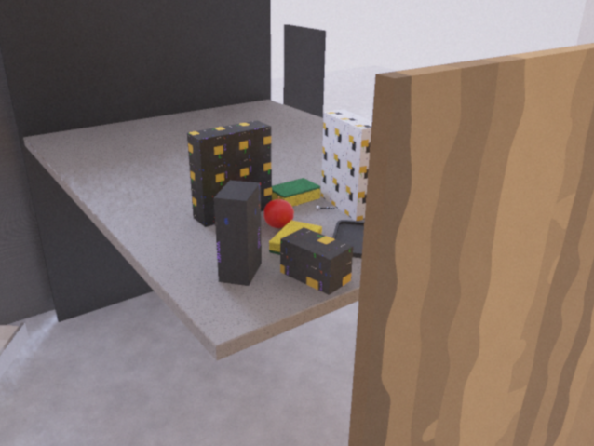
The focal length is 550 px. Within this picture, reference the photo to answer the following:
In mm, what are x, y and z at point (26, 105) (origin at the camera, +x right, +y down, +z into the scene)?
(-860, -373, 1743)

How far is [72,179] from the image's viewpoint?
1446mm

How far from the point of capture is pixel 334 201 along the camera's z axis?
1.30 meters

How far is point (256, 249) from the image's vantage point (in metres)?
1.01

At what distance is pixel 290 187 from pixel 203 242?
288 millimetres

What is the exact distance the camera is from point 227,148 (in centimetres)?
115.9

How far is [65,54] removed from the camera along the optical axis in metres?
1.76

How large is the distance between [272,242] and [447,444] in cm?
53.1

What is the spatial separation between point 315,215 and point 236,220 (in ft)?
1.17

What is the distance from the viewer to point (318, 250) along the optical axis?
96.1 cm

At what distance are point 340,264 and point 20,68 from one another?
1.31 metres

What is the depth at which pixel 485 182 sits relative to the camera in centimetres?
50.9

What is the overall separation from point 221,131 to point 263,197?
0.19m

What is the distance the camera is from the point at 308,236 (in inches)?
39.68

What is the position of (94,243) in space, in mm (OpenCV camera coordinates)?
(-755, 76, 2050)

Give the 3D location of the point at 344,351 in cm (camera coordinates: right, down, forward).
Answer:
(16.5, 45.3, 195.5)

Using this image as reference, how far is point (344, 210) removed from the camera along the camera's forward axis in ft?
4.17

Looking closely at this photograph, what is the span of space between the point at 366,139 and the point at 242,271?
1.311ft
